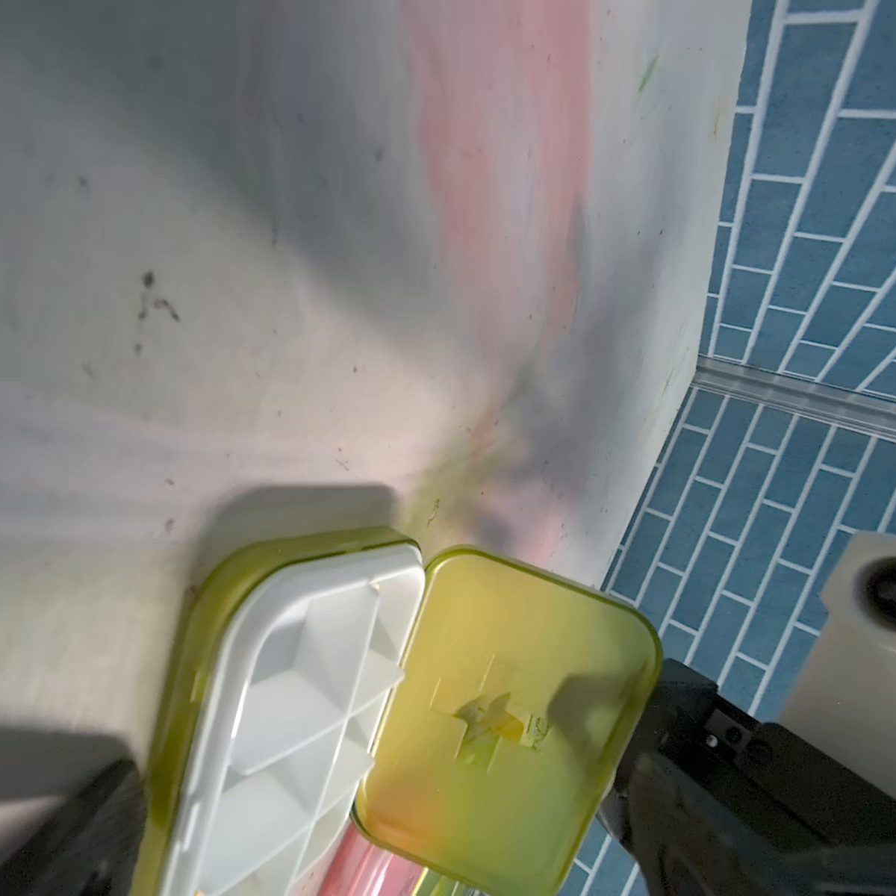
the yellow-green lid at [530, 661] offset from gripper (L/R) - Right 44 mm
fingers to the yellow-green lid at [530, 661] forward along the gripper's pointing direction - 50 mm
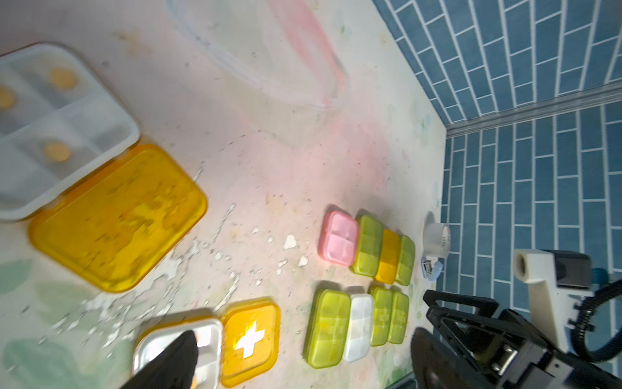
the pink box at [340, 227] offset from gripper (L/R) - Right 55 mm
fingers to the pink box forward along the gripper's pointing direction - 218 mm
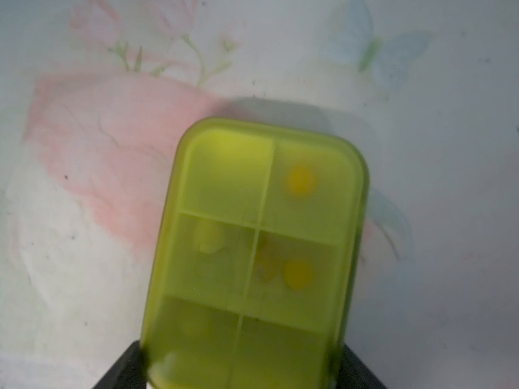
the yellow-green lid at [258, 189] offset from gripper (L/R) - Right 9 mm
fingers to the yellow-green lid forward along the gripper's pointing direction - 14 mm
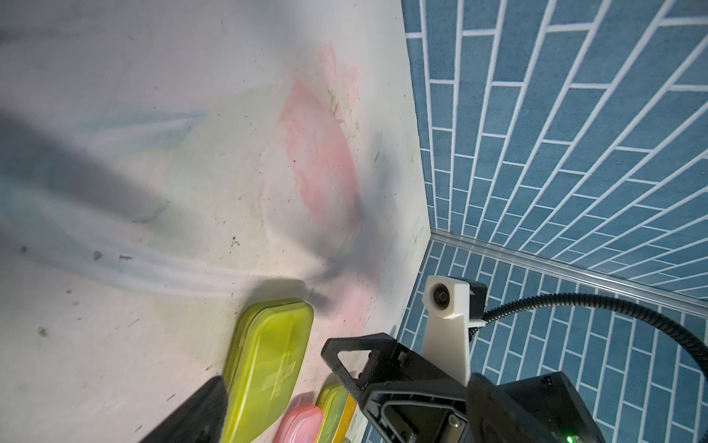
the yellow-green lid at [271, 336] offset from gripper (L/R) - Left 55 mm
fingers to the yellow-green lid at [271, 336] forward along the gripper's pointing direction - 71 mm
